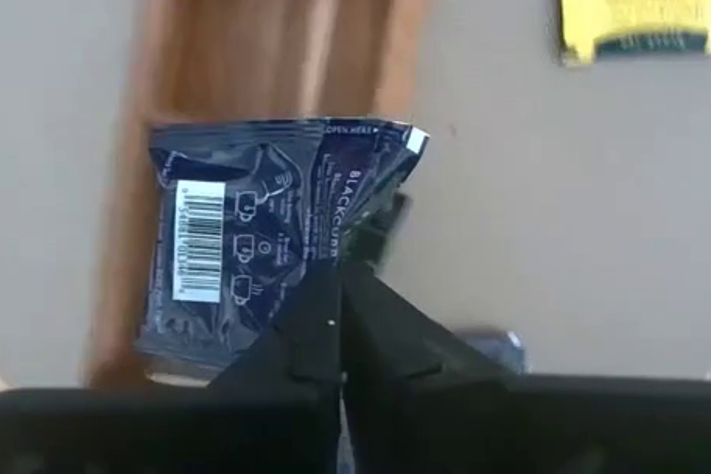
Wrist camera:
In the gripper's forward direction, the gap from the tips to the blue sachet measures twenty millimetres.
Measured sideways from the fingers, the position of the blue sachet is fourteen millimetres to the left.
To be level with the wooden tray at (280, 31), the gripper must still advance ninety-seven millimetres.
